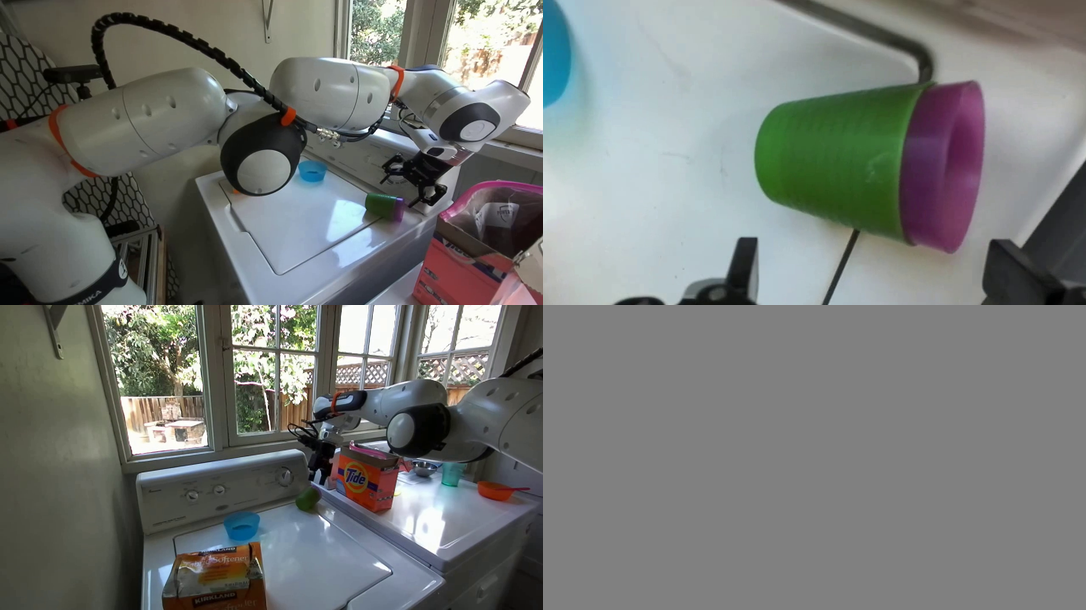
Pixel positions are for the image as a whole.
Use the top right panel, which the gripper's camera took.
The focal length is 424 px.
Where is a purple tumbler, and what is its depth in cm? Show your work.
Pixel: (943, 169)
Edge pixels: (931, 248), (950, 85)
Size in the image = sqrt((950 - 931)^2 + (248 - 85)^2) = 164 px
Real size ≈ 6.5 cm
Distance from the camera = focal length * real size / size in the image = 424 * 6.5 / 164 = 16.8 cm
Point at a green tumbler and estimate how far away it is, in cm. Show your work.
Pixel: (830, 161)
Edge pixels: (826, 218), (845, 93)
Size in the image = sqrt((845 - 826)^2 + (218 - 93)^2) = 126 px
Real size ≈ 5.8 cm
Distance from the camera = focal length * real size / size in the image = 424 * 5.8 / 126 = 19.5 cm
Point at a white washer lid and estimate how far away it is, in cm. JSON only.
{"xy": [648, 187], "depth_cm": 33.8}
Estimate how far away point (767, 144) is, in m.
0.21
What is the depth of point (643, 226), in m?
0.36
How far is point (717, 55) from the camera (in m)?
0.27
